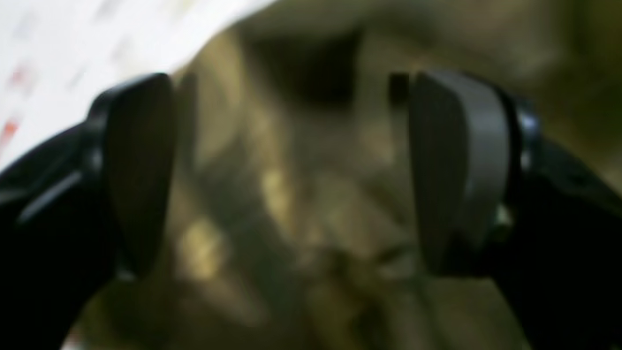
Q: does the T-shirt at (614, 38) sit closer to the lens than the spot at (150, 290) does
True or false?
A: True
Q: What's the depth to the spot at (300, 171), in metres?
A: 0.155
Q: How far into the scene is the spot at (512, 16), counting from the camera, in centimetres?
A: 14.5
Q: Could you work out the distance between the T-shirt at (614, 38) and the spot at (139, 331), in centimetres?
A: 17.5
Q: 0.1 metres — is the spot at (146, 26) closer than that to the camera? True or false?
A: False
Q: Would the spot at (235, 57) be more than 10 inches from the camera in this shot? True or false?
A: False
